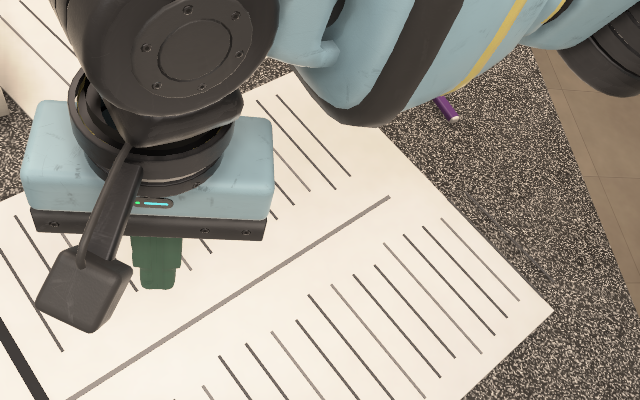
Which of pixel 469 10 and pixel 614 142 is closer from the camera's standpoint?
pixel 469 10

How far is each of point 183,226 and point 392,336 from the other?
271 millimetres

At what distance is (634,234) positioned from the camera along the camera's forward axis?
5.492 ft

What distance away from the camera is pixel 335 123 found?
63.1 centimetres

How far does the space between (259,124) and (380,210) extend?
0.982 ft

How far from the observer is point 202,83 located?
0.691 ft

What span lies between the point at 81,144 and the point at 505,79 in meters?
0.593

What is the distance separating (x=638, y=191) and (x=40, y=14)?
1681mm

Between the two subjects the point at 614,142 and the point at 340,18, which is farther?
the point at 614,142

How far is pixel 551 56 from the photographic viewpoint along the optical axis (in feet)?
6.651

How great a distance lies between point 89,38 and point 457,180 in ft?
1.634

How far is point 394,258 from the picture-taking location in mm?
557

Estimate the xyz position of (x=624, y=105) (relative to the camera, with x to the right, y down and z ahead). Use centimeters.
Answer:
(99.3, -30.8, 196.8)

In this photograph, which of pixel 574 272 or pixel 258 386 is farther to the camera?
pixel 574 272

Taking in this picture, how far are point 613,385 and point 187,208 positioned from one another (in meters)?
0.440

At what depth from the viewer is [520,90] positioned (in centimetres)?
72.4

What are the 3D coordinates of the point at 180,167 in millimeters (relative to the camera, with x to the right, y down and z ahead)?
(-57, -13, 246)

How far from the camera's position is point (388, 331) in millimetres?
516

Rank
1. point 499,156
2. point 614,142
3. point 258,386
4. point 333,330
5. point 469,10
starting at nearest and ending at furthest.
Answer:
point 469,10, point 258,386, point 333,330, point 499,156, point 614,142

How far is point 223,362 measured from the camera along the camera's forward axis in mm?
472

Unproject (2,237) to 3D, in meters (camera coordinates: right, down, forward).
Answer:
(-0.258, 0.030, 0.490)

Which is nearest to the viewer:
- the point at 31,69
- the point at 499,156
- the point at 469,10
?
the point at 469,10

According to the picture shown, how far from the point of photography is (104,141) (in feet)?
0.804
